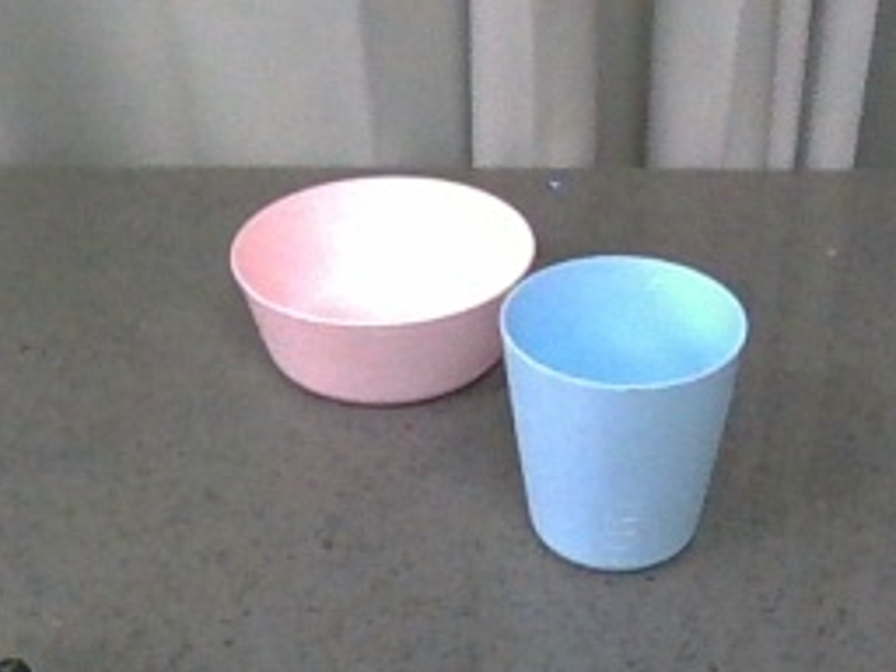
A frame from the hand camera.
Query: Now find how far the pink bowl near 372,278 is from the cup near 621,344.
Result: 16.7 cm
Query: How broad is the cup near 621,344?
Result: 6.8 cm
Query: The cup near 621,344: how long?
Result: 10.2 cm
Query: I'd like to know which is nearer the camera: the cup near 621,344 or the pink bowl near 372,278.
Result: the cup
